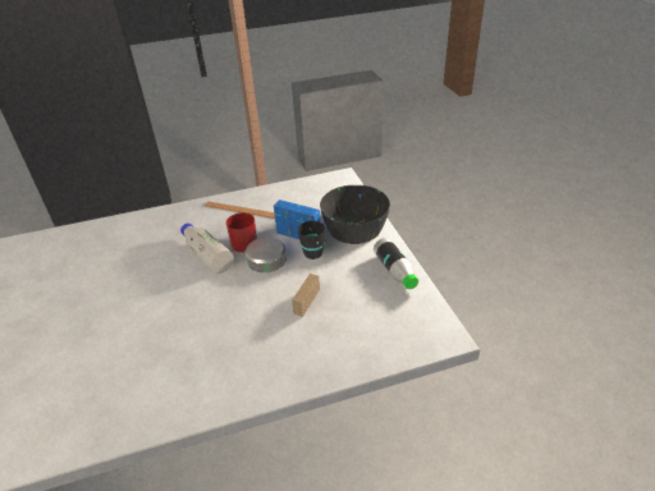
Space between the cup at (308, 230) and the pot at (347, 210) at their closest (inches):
0.9
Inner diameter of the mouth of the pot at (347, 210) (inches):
6.0
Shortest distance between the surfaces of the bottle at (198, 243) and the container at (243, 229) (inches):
1.0
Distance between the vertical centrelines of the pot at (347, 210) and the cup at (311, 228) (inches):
5.0
